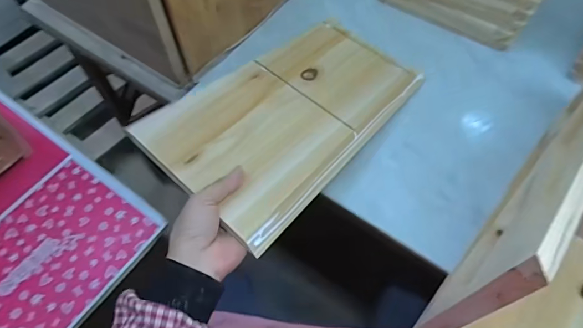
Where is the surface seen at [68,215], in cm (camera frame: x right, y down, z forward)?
(-44.6, 10.3, 78.9)

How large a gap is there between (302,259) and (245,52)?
641mm

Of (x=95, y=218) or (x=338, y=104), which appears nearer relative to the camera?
(x=338, y=104)

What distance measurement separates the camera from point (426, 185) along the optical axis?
503mm

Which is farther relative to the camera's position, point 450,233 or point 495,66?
point 495,66

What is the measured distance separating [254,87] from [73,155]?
1.792 feet

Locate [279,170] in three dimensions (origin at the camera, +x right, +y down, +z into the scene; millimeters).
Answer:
(-15, 8, 459)

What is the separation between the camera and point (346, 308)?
1072 mm

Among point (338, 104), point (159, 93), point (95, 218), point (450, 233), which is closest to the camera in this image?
point (450, 233)

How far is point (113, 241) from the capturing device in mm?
761

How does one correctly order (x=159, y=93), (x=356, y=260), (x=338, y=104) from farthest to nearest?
(x=356, y=260)
(x=159, y=93)
(x=338, y=104)

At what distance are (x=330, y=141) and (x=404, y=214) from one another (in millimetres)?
131

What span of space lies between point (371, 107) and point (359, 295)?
699 mm

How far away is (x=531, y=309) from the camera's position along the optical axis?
1.344ft

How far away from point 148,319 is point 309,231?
0.782m

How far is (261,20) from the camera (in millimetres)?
656

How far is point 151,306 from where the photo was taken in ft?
1.092

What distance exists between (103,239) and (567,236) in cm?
75.8

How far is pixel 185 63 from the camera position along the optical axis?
578 millimetres

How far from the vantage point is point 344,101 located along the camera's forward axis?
529 millimetres

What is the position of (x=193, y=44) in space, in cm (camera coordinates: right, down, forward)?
(-14.1, -17.3, 56.6)

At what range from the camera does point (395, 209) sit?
49.4 centimetres

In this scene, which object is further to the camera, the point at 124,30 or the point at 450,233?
the point at 124,30
